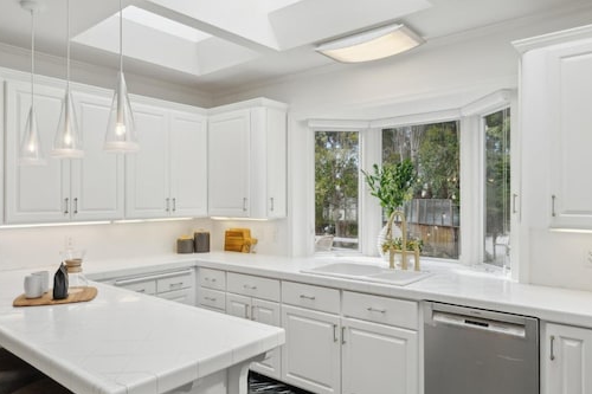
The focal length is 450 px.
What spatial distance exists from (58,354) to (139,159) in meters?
2.38

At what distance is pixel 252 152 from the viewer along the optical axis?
3.86m

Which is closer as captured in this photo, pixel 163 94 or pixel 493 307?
pixel 493 307

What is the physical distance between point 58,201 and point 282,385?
6.90 ft

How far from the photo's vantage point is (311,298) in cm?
300

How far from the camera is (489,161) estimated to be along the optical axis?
332cm

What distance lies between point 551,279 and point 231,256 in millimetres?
2508

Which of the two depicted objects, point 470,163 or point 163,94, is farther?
point 163,94

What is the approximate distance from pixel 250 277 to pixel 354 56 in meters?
1.78

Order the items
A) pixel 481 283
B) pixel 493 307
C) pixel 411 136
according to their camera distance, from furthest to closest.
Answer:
1. pixel 411 136
2. pixel 481 283
3. pixel 493 307

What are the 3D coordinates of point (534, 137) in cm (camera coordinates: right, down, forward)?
(125, -31, 235)

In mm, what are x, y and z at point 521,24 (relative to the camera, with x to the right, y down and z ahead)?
(1365, -1044, 2735)

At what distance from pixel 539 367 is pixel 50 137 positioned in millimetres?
3281

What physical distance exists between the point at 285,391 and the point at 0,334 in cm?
205

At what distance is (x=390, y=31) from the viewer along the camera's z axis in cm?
279

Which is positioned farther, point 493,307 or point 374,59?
point 374,59

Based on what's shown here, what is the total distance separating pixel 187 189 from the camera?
4.01 m

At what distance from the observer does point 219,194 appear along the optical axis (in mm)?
4093

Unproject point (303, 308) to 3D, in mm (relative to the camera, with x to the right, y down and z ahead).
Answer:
(53, 770, 3052)

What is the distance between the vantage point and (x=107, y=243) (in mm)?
3740

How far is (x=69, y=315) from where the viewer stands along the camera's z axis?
196cm

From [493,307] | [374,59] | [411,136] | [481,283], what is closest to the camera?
[493,307]

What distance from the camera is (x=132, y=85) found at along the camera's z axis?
3978 millimetres
